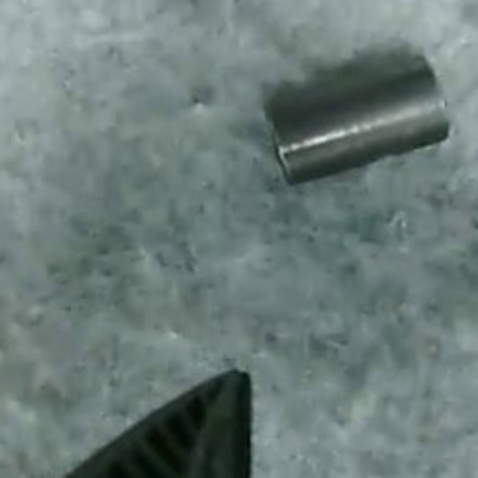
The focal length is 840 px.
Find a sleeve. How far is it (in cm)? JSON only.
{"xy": [357, 116], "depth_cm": 16.2}
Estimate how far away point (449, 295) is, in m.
0.164
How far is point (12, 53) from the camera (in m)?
0.178
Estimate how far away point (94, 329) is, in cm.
16.5
